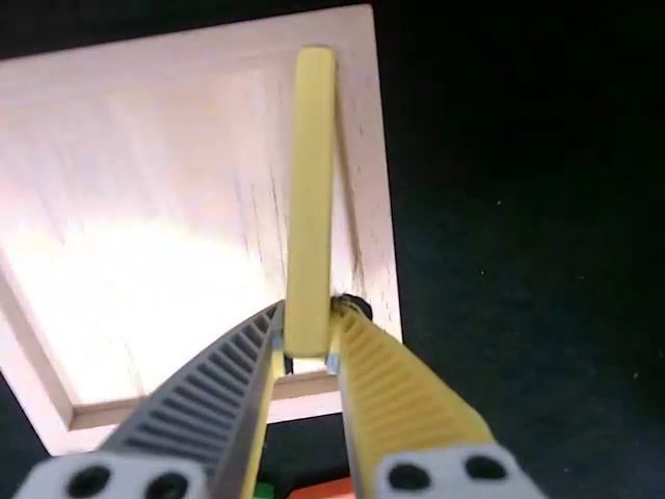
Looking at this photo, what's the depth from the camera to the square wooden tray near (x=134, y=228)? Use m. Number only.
0.131
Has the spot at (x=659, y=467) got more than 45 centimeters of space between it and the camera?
No
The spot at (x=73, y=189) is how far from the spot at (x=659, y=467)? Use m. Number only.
0.232
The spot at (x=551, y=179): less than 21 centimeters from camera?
Yes
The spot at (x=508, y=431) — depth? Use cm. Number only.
16.9
